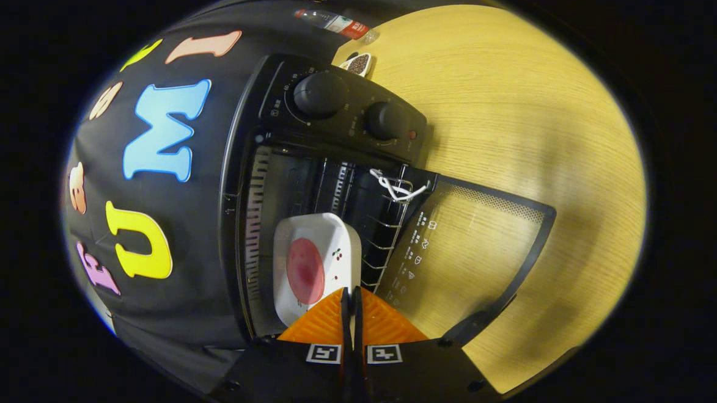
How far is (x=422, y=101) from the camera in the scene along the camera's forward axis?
22.1 cm

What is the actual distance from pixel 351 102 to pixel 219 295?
0.84 metres

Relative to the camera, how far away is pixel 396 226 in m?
0.18

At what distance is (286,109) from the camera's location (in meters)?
0.11

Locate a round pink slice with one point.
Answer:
(304,270)

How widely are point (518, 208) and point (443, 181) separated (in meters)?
0.07

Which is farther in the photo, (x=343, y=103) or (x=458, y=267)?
(x=458, y=267)

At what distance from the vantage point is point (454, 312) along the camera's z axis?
15.7cm

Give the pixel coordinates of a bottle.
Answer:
(336, 23)

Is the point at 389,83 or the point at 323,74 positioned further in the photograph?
the point at 389,83

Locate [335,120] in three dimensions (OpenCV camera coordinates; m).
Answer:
(-0.016, -0.068, 0.136)

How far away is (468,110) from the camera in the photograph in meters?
0.17

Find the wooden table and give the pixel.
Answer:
(522, 138)

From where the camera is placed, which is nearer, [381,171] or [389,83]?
[381,171]

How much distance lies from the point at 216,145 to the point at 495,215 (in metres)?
0.66

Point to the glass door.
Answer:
[468, 254]

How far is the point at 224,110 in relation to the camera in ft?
1.45

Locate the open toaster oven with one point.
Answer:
(302,187)

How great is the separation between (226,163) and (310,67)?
0.309 feet

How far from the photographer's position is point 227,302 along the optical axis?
572mm

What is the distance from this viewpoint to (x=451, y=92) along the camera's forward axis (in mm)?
186

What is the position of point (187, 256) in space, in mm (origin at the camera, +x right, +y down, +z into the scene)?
(-591, 203, 478)

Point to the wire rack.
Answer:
(389, 231)
